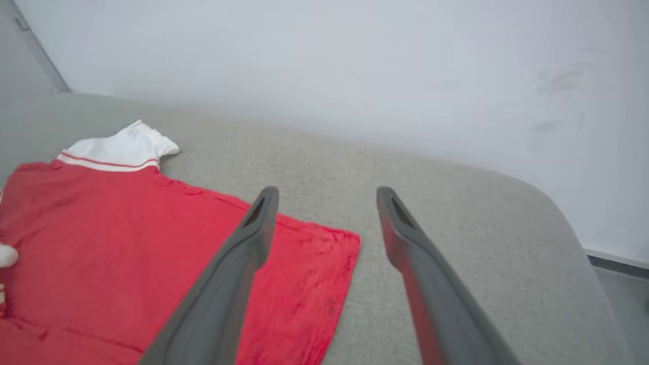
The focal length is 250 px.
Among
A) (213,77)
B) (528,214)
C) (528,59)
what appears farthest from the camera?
(213,77)

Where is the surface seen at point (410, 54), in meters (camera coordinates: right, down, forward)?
(0.164, -0.232, 0.461)

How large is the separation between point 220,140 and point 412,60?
14.92 inches

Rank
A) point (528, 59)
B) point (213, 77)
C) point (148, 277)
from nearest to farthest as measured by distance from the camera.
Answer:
1. point (148, 277)
2. point (528, 59)
3. point (213, 77)

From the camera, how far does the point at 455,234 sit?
29.3 centimetres

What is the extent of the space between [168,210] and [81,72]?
2.890 ft

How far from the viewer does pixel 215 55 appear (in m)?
0.585

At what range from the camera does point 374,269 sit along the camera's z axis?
0.256 m

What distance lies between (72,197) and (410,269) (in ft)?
1.367

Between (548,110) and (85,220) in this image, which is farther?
(548,110)

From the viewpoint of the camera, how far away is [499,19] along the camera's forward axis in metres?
0.387

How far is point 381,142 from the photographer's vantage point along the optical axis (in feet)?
1.963

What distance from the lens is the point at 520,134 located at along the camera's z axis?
488mm

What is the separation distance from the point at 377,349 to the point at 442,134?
465 mm

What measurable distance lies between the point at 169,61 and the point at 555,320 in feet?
2.861

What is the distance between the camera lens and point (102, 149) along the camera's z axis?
38.0cm

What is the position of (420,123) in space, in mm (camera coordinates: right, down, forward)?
(213, -120, 541)

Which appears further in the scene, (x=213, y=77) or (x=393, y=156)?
(x=213, y=77)

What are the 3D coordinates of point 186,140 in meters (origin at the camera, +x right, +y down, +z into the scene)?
(-0.224, -0.063, 0.408)

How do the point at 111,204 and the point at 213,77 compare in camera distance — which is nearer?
the point at 111,204

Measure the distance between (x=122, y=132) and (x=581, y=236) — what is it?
1.022 metres

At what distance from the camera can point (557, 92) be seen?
0.423 meters

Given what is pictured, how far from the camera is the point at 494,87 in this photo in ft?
1.481
